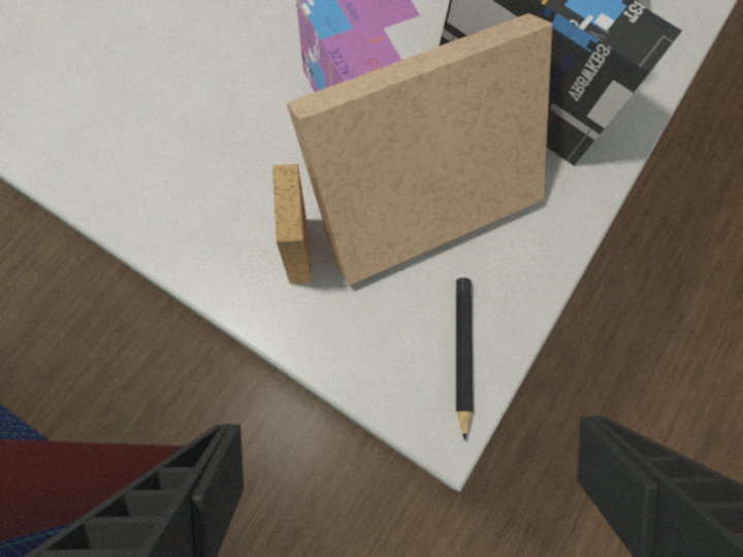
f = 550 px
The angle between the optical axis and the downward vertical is 18 deg.
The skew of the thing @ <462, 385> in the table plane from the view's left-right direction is 87 deg.
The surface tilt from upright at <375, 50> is 90 deg.
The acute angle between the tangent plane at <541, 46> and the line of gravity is 31 deg.
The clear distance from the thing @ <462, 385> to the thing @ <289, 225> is 4 inches.
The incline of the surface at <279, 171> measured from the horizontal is 2 deg.
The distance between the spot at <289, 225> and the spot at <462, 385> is 6 inches.
